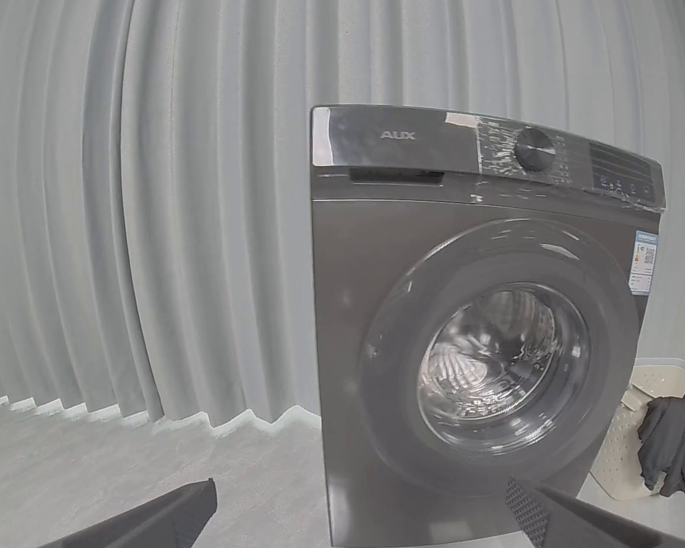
**The surface at <357, 363> or the surface at <191, 371>, farther from camera?**
The surface at <191, 371>

**Is the surface at <216, 388> nearer the camera than the surface at <348, 217>, or is it the reverse?**
The surface at <348, 217>

**Given the surface at <329, 271> and the surface at <299, 388>, return the one farther from the camera.**
The surface at <299, 388>

**What's the z-distance of the surface at <310, 66> from the camera?**
831 mm

